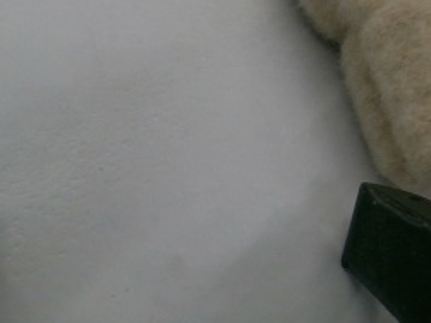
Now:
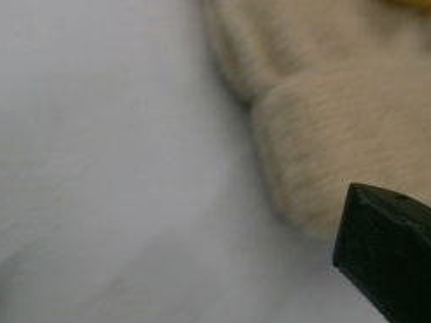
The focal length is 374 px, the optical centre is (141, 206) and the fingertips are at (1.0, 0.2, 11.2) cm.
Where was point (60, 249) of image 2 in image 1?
[106, 224]
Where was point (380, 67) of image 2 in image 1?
out of view
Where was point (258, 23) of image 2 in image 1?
out of view
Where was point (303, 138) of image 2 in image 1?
[426, 68]
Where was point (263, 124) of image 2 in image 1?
[362, 58]
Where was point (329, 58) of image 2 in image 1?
out of view
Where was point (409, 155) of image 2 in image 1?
out of view
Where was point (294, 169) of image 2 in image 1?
[412, 112]
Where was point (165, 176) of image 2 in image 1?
[232, 134]
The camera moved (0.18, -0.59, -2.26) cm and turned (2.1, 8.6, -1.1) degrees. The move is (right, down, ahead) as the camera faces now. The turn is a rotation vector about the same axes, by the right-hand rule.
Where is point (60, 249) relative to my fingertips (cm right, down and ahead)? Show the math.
Match in image 1: (106, 224)
Lens distortion: small
Corrected for the turn = (106, 224) rotated by (-2.1, -8.6, 1.1) degrees = (47, 237)
Shift in x = 47 - 60 = -13 px
Pixels from centre = 47 - 141 = -94 px
Depth = (focal length * move right - pixels from centre * move ahead) / shift = (374 * 0.18 - (-94) * (-2.26)) / (-13) = (67.32 - 212.44) / (-13) = -145.12 / (-13) = 11.2 cm
Right of the camera = (x - centre x) * depth / focal length = (60 - 141) * 11.2 / 374 = -2.4 cm
Down from the camera = (y - centre y) * depth / focal length = (249 - 206) * 11.2 / 374 = 1.3 cm
From the fingertips = (right, down, depth) - fingertips = (-2.4, 1.3, 11.2) - (1.0, 0.2, 11.2) = (-3.4, 1.1, 0.0) cm
Between the fingers? maybe
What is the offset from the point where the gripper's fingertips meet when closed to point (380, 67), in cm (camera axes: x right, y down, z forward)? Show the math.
Match in image 1: out of view, so can't triangulate
Depth ≈ 14.5 cm
Right of the camera = (x - centre x) * depth / focal length = (380 - 141) * 14.5 / 374 = 9.3 cm
Down from the camera = (y - centre y) * depth / focal length = (67 - 206) * 14.5 / 374 = -5.4 cm
From the fingertips = (right, down, depth) - fingertips = (9.3, -5.4, 14.5) - (1.0, 0.2, 11.2) = (8.3, -5.6, 3.3) cm
Between the fingers? no
